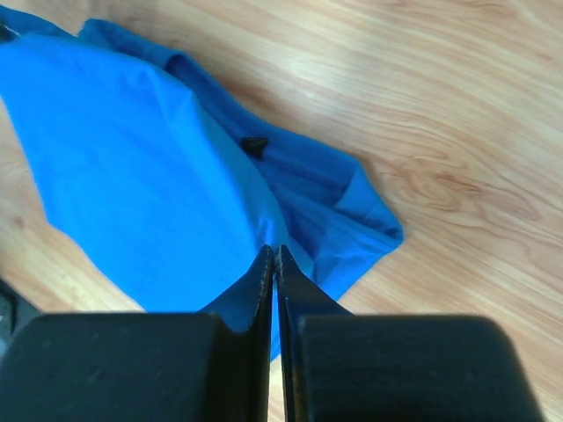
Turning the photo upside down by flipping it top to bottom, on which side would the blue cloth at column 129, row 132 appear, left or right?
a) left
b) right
a)
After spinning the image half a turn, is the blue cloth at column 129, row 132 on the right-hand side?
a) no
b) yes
b)
